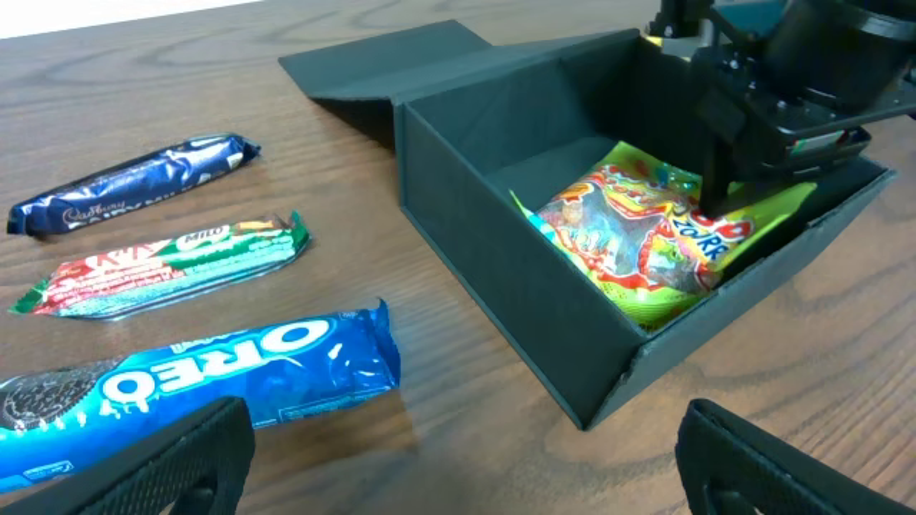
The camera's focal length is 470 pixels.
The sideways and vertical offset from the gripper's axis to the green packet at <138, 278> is 16.6 centimetres left and 4.1 centimetres down.
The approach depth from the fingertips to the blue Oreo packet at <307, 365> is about 8.6 centimetres.
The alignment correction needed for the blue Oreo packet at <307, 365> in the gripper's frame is 6.5 centimetres left and 5.6 centimetres down.
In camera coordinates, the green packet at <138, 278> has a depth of 23.7 centimetres.
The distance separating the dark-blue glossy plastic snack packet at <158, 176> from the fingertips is 28.8 centimetres.
